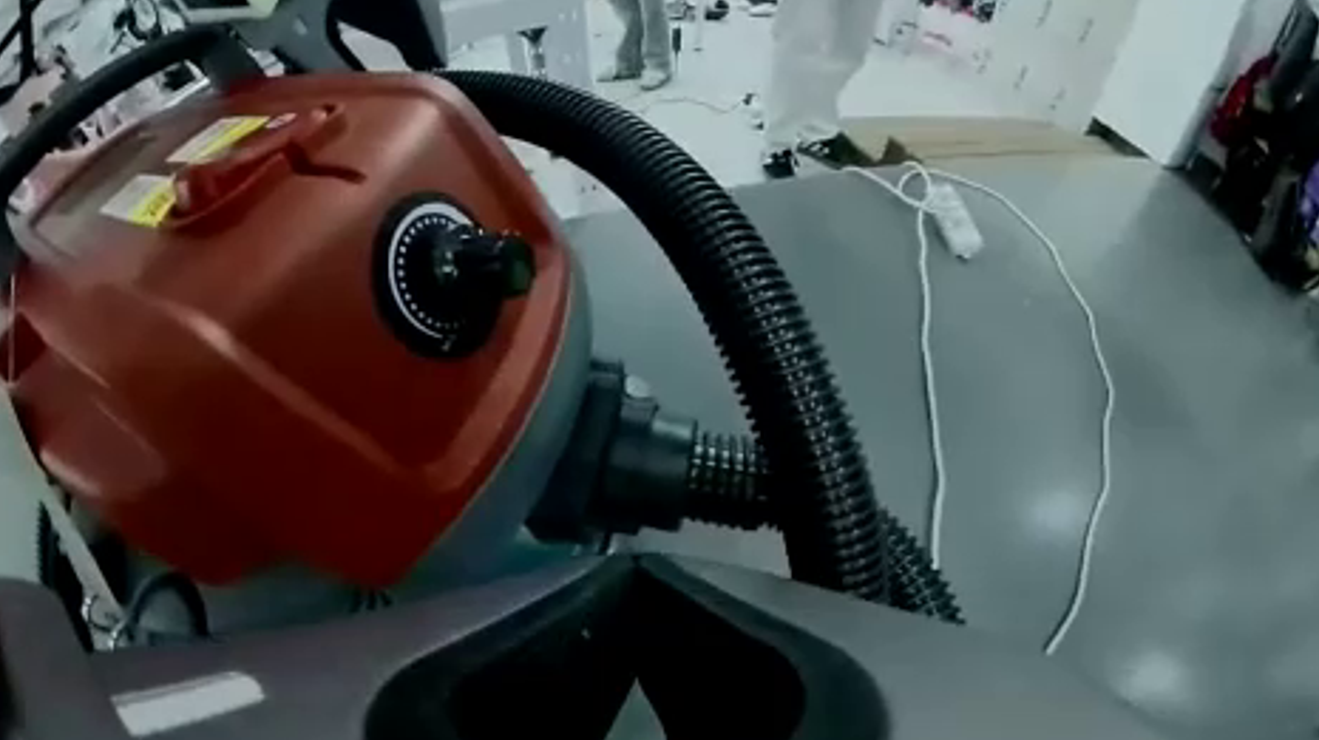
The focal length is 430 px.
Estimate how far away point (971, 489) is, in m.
0.43
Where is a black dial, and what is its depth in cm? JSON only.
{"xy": [438, 270], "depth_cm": 11.3}
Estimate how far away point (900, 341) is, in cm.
57.5
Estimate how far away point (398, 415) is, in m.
0.11
